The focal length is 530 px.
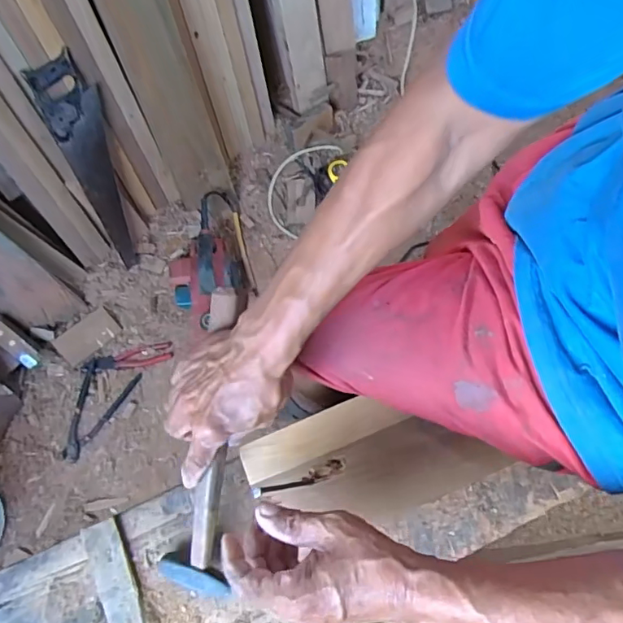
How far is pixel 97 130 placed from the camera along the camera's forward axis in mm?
1017

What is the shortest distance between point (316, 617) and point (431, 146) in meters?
0.33

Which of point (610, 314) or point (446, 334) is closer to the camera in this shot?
point (610, 314)

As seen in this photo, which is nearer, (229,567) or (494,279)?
(229,567)

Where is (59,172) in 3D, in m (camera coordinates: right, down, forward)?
(-0.496, -0.275, 1.036)

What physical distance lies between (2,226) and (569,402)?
110.5 centimetres

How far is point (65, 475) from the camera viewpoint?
105.7 centimetres

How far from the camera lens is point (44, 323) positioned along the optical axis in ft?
3.75

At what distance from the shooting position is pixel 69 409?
43.53 inches

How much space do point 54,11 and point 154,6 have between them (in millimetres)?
179

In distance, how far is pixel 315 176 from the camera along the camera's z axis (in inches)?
50.82

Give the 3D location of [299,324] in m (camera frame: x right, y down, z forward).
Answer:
(-0.009, 0.010, 0.409)

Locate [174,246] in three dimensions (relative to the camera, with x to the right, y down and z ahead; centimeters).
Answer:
(-32.9, -15.5, 126.0)

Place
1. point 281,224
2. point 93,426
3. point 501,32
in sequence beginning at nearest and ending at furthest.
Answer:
point 501,32
point 93,426
point 281,224

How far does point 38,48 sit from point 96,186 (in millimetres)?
275

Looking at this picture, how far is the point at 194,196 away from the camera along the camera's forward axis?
1249mm

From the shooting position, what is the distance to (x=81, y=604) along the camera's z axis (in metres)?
0.51

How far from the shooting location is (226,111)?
1.24m

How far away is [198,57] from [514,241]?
35.63 inches

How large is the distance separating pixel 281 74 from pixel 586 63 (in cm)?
119.9

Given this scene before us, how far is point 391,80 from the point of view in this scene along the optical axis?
141.4 centimetres

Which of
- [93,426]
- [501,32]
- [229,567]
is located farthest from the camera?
[93,426]

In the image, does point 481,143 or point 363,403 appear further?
point 363,403
